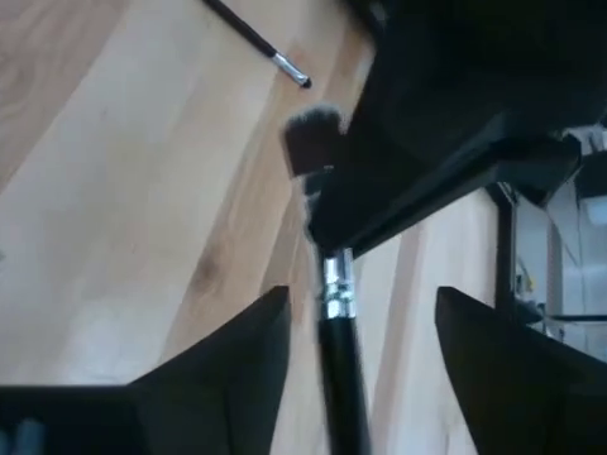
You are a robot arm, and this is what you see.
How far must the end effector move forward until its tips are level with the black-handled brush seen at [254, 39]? I'd say 0.205 m.
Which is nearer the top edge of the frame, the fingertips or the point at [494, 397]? The fingertips are closer to the top edge than the point at [494, 397].
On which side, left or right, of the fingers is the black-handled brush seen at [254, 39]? Left, that's it.
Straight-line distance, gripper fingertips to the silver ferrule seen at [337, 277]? About 0.015 m from the silver ferrule seen at [337, 277].
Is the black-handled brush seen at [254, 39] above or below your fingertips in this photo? In the photo, the black-handled brush seen at [254, 39] is above the fingertips.
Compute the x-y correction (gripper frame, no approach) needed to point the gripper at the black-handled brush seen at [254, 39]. The sideways and vertical offset from the gripper's axis to the black-handled brush seen at [254, 39] is 0.058 m to the left and 0.079 m up.
